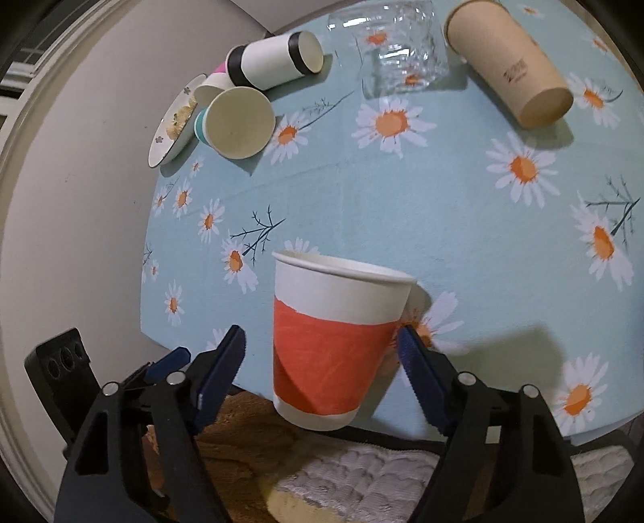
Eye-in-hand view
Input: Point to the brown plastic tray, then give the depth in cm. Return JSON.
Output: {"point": null, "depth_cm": null}
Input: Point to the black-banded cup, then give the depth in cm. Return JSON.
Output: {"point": [278, 60], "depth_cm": 18.0}
